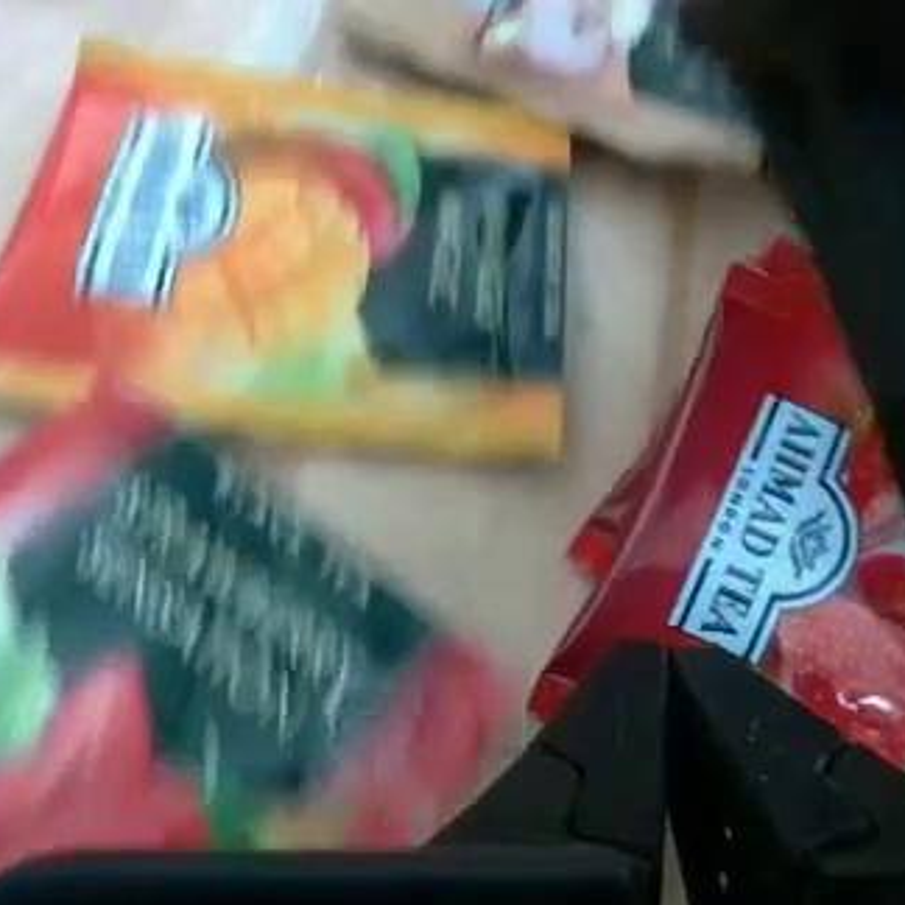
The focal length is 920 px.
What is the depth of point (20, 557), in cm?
9.0
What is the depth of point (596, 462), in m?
0.110
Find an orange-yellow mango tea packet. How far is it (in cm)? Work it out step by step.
Pixel: (283, 252)
Endpoints: (20, 218), (562, 291)
Size in pixels = √((562 − 20)² + (291 − 218)²) = 547 px
Physical size ≈ 6.7 cm
Distance from the camera = focal length × physical size ÷ size in pixels = 920 × 6.7 ÷ 547 = 11.3 cm
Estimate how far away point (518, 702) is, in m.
0.094
